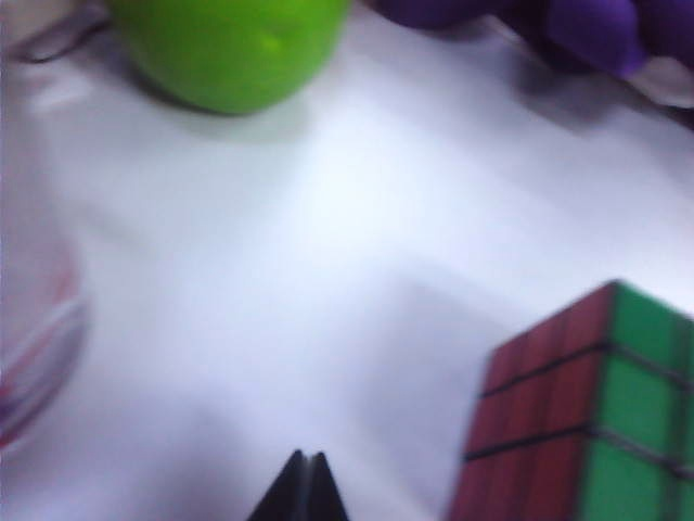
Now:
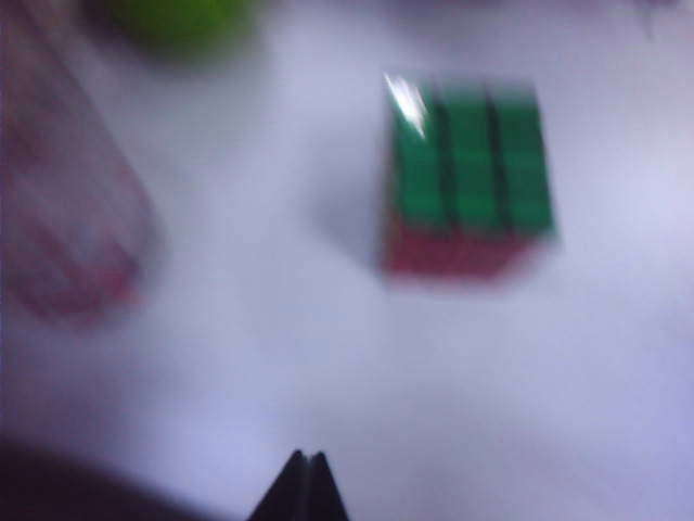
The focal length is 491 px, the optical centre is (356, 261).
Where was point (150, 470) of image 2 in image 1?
out of view
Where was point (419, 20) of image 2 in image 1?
[497, 118]
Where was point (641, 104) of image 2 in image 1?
out of view
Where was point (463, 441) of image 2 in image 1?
out of view
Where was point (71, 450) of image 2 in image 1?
out of view
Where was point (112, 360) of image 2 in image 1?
out of view
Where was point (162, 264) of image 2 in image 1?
[73, 386]
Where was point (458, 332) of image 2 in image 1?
out of view
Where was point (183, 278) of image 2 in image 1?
[105, 419]
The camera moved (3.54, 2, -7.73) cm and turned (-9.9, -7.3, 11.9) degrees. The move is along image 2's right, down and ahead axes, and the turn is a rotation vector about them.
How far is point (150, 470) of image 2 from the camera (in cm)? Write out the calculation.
Same point in image 1: out of view, so can't triangulate
Depth by eye ≈ 18.6 cm
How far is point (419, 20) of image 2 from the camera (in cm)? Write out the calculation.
Same point in image 1: (497, 118)
Lens distortion: small
Corrected for the turn = (497, 118) rotated by (9.9, 7.3, -11.9) degrees = (535, -26)
Disparity in x = 535 - 419 = 116 px
Pixels from centre = 535 - 356 = 179 px
Depth = (focal length * move right - pixels from centre * move ahead) / disparity = (491 * 3.54 - 179 * (-7.73)) / 116 = (1738.14 - (-1383.67)) / 116 = 3121.81 / 116 = 26.9 cm
